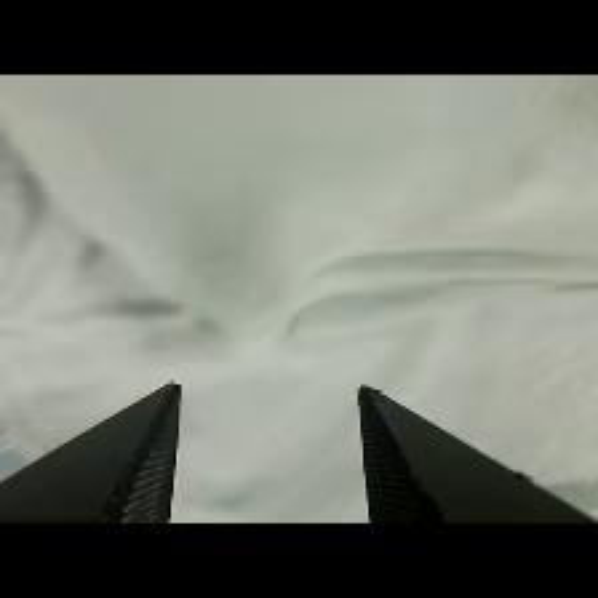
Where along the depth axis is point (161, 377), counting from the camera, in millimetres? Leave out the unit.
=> 254
